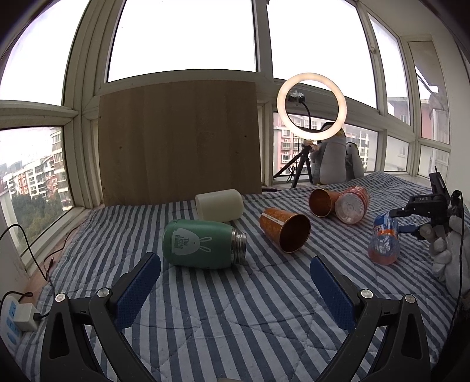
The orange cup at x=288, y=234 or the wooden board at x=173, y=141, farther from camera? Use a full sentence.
Ranking the orange cup at x=288, y=234 and the wooden board at x=173, y=141 by depth, the farther comes out as the wooden board.
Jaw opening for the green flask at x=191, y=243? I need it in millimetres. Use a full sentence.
The width across the green flask at x=191, y=243 works out to 70 millimetres.
